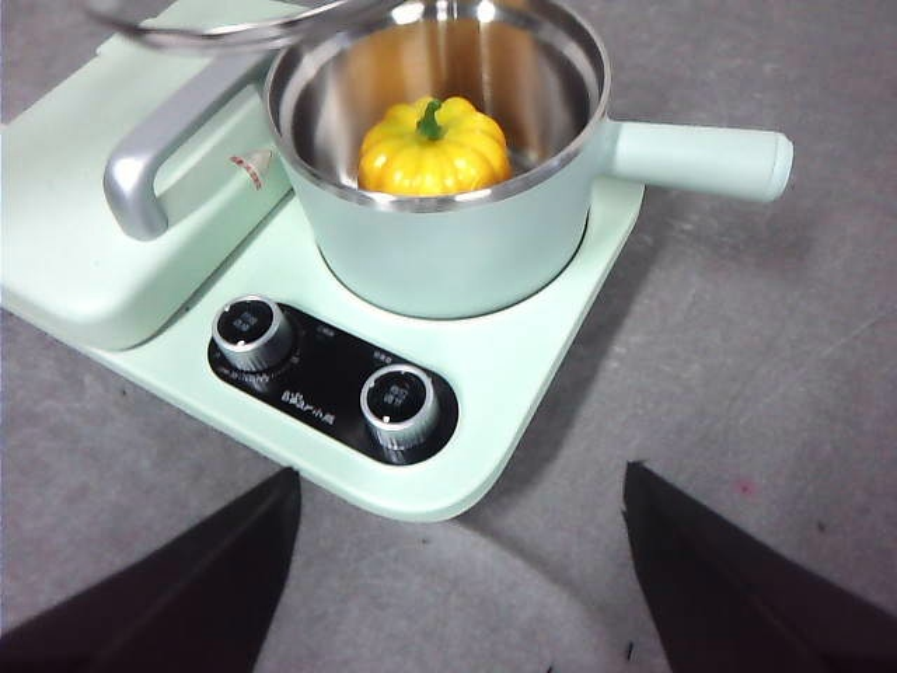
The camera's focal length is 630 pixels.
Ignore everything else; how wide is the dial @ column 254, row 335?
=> 0.033 m
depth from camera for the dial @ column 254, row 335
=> 0.297 m
